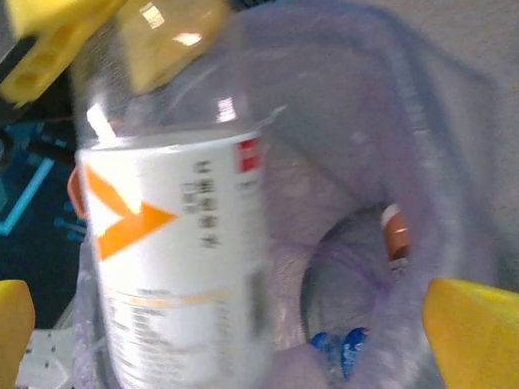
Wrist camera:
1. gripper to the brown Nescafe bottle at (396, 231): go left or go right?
right
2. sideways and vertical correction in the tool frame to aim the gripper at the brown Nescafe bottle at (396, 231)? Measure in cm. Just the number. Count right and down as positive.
16.3, 15.6
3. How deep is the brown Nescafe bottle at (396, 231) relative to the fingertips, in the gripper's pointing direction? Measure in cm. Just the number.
23.2
